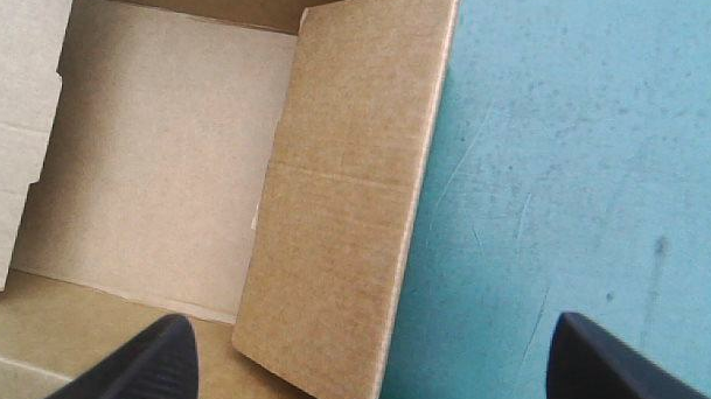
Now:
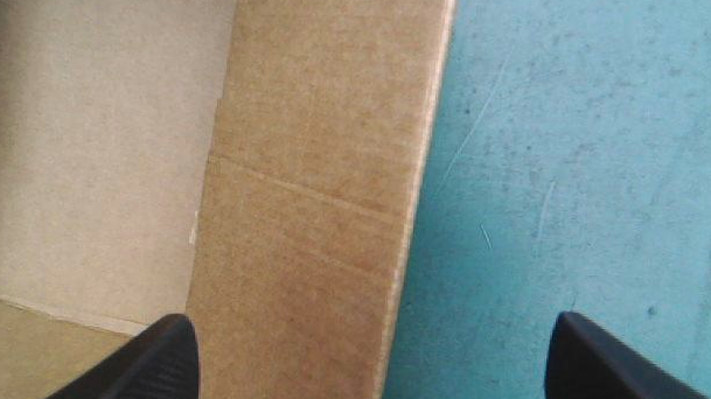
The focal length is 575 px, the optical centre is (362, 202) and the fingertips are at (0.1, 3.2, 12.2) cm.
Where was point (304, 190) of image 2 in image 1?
[342, 178]
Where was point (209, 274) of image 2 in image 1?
[266, 249]
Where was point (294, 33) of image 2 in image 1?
[338, 70]
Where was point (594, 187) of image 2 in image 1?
[562, 198]
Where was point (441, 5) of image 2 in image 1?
[440, 46]
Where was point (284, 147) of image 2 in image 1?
[327, 149]
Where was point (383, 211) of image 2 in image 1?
[399, 184]
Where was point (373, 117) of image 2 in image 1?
[392, 122]
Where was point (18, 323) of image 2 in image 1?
[98, 303]
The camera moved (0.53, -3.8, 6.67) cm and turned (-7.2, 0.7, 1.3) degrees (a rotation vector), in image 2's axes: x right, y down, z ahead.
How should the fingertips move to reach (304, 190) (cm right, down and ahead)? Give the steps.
Match in image 1: (342, 178)
Lens distortion: small
Without the rotation = (342, 178) rotated by (7.2, -0.7, -1.3) degrees = (333, 105)
Disparity in y = 105 − 190 = -85 px
Pixels from centre = 105 − 202 = -97 px
Depth = (focal length × move down − pixels from centre × move ahead) / disparity = (575 × (-3.8) − (-97) × 6.67) / (-85) = (-2185 − (-646.99)) / (-85) = -1538.01 / (-85) = 18.1 cm
Right of the camera = (x − centre x) × depth / focal length = (304 − 362) × 18.1 / 575 = -1.8 cm
Down from the camera = (y − centre y) × depth / focal length = (190 − 202) × 18.1 / 575 = -0.4 cm
Offset = (right, down, depth) − fingertips = (-1.8, -0.4, 18.1) − (0.1, 3.2, 12.2) = (-1.9, -3.6, 5.9) cm
Would the fingertips close on that exact spot? no
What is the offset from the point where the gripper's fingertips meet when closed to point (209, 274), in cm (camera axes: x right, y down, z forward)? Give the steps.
Match in image 1: (266, 249)
Lens distortion: small
Without the rotation = (266, 249) rotated by (7.2, -0.7, -1.3) degrees = (259, 179)
Disparity in y = 179 − 274 = -95 px
Pixels from centre = 179 − 202 = -23 px
Depth = (focal length × move down − pixels from centre × move ahead) / disparity = (575 × (-3.8) − (-23) × 6.67) / (-95) = (-2185 − (-153.41)) / (-95) = -2031.59 / (-95) = 21.4 cm
Right of the camera = (x − centre x) × depth / focal length = (209 − 362) × 21.4 / 575 = -5.7 cm
Down from the camera = (y − centre y) × depth / focal length = (274 − 202) × 21.4 / 575 = 2.7 cm
Offset = (right, down, depth) − fingertips = (-5.7, 2.7, 21.4) − (0.1, 3.2, 12.2) = (-5.8, -0.5, 9.2) cm
Would the fingertips close on that exact spot? no
